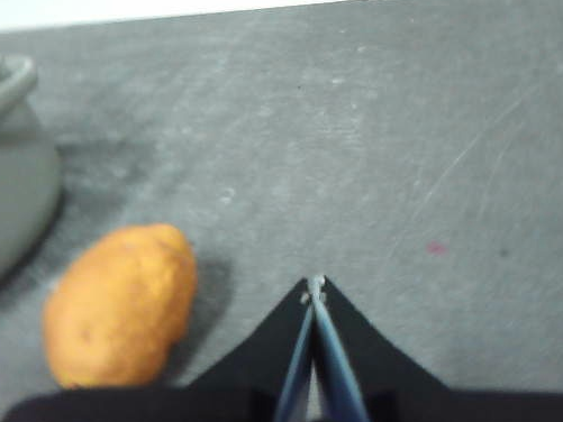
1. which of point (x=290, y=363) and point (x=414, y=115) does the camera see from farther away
point (x=414, y=115)
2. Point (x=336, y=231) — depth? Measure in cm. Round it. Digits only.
32
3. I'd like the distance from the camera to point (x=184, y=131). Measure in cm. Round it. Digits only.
47
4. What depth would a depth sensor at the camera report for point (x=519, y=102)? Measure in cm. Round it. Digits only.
41
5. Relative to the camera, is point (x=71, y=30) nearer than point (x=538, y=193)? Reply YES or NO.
NO
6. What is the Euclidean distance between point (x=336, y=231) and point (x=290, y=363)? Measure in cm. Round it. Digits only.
24
